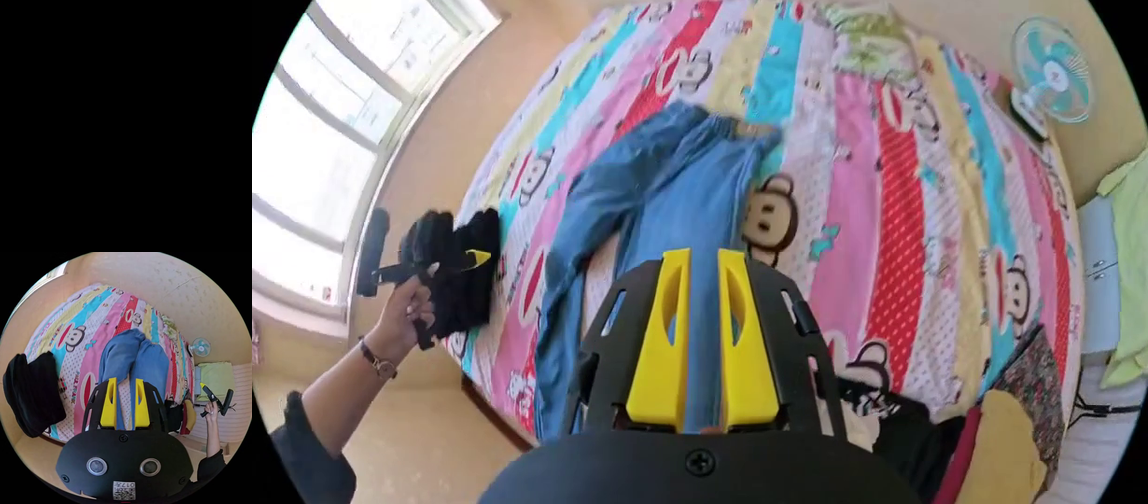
**Question:** At what distance from the camera does the spot at pixel (x=179, y=362) appear?
**Answer:** 31.4 inches

**Question:** Give the depth of the spot at pixel (x=76, y=332) relative to the camera.
**Answer:** 13.0 inches

**Question:** How far away from the viewer does the spot at pixel (x=184, y=327) sit?
**Answer:** 33.4 inches

